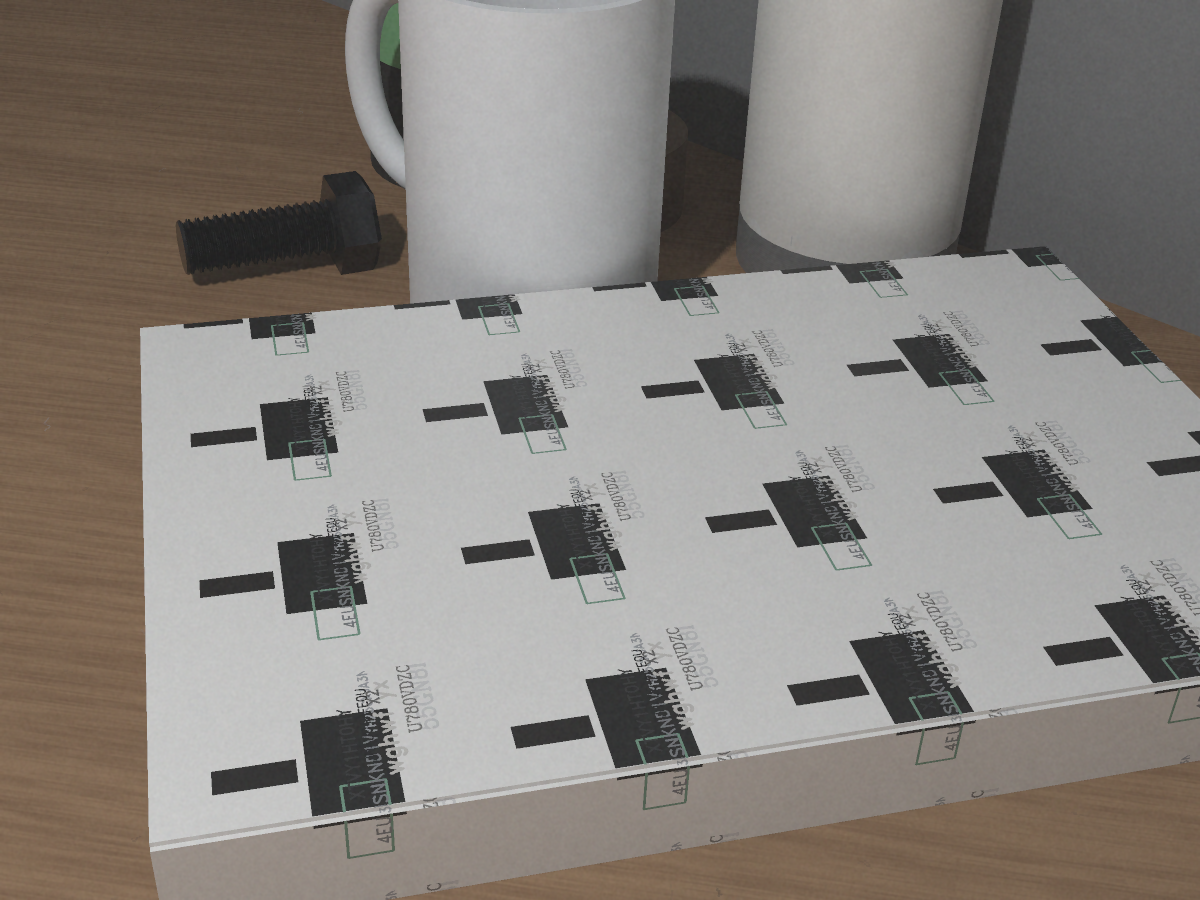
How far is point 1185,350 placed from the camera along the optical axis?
438mm

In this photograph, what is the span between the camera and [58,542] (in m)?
0.352

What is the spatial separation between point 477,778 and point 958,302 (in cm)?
20.4

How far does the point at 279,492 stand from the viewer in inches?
13.08

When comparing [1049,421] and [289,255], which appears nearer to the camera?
[1049,421]

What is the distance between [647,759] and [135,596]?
127mm

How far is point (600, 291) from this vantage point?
1.337 ft

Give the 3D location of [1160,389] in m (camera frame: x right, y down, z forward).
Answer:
(0.134, -0.014, 0.378)

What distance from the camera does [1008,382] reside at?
37.8cm

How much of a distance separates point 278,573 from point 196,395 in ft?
0.227

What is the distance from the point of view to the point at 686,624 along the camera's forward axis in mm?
302

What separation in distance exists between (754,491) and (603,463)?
0.110 ft

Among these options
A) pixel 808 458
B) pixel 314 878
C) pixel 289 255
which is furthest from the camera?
pixel 289 255

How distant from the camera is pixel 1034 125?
451mm

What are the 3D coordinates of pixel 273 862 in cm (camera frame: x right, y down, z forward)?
(-5.4, 6.9, 26.2)

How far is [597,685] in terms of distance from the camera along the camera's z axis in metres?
0.288

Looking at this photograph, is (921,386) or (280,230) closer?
(921,386)
